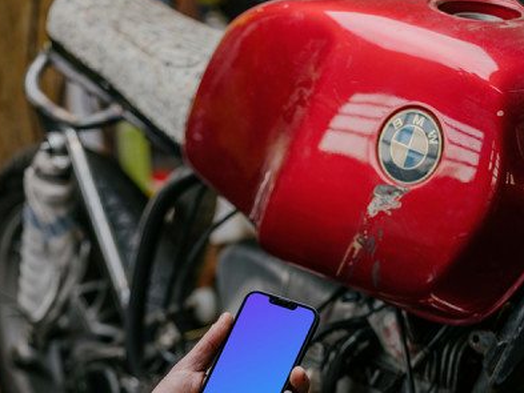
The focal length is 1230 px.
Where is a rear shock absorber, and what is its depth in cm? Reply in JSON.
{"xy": [47, 229], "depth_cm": 187.6}
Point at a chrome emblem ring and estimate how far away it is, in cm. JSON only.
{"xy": [410, 147], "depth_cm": 120.8}
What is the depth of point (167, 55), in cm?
162.5
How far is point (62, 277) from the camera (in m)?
1.934
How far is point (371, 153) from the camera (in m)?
1.234
